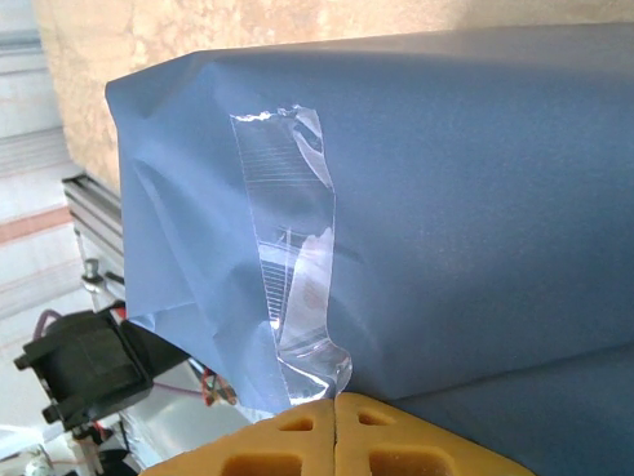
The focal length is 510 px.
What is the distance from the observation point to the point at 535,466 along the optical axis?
0.066 meters

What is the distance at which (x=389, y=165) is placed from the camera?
2.85 inches

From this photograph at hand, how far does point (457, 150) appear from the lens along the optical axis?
0.065 metres

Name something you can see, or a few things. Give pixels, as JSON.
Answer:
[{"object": "clear tape strip", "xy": [296, 266]}]

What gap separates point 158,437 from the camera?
0.813 metres

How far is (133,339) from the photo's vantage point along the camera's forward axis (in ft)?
1.510

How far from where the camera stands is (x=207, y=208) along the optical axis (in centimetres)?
10.0

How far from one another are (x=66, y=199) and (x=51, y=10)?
266 millimetres

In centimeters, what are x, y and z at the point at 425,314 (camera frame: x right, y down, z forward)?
(1.6, 1.1, 7.6)

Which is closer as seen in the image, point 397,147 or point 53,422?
point 397,147

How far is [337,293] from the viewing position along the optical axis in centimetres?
8.7

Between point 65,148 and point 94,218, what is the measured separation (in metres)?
0.111

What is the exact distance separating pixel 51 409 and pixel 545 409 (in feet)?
1.367

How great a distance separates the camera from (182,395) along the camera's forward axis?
2.116 ft

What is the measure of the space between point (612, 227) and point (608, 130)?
0.011m

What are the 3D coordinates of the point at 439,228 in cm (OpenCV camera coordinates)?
(1.7, -0.1, 7.0)

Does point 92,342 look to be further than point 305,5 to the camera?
Yes
